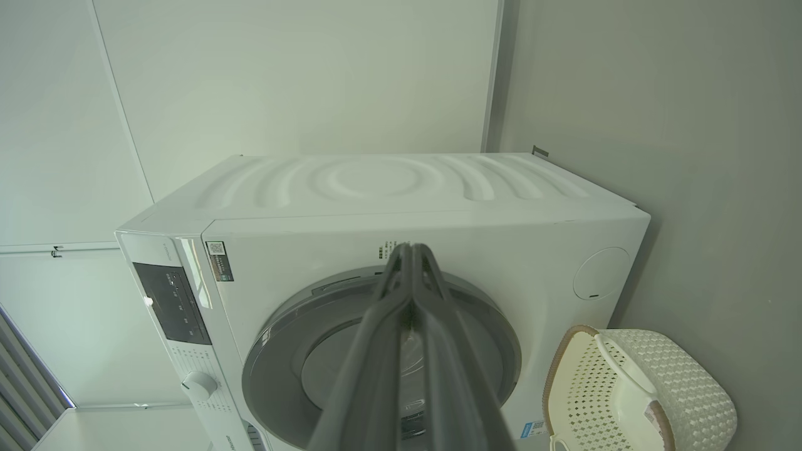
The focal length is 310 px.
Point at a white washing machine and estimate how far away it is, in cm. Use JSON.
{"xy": [257, 251], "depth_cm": 39.0}
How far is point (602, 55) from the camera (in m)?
0.530
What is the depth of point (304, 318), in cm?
39.2
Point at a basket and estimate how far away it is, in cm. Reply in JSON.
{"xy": [624, 408], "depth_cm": 49.4}
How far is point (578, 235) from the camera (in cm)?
43.6
